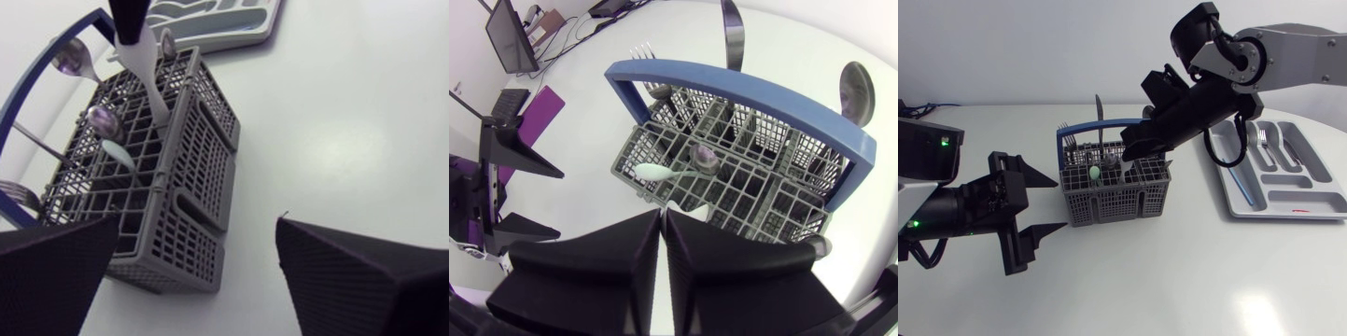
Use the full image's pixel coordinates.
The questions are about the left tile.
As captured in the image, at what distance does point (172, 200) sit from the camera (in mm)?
209

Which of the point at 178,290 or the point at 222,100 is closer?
the point at 178,290

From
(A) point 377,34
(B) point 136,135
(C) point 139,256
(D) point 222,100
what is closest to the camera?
(C) point 139,256

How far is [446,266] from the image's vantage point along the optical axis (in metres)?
0.04

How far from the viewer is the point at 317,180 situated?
0.28m

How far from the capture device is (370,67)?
0.32 metres

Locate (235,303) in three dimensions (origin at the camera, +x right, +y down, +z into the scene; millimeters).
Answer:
(12, 123, 243)

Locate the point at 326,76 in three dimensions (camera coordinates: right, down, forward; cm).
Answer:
(13.2, -11.4, 34.6)

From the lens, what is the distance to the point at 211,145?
0.28 metres

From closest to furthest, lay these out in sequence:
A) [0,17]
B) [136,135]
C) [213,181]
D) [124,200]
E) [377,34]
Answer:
1. [124,200]
2. [136,135]
3. [213,181]
4. [377,34]
5. [0,17]

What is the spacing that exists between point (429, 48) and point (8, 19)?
0.87 m

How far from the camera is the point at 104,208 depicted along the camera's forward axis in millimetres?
205

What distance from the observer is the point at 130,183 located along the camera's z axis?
0.694ft

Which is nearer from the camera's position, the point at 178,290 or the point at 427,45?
the point at 178,290

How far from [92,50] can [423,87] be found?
0.83 metres

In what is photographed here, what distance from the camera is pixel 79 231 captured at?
0.250 feet

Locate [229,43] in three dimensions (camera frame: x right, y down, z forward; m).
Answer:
(0.010, -0.204, 0.449)

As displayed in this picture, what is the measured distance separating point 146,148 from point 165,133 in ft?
0.06

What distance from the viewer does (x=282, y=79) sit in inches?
14.80

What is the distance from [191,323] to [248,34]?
39.4 cm

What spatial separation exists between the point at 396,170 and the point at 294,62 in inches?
8.58

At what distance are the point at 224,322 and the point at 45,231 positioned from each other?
8.47 inches

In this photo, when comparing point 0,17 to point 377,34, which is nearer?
point 377,34
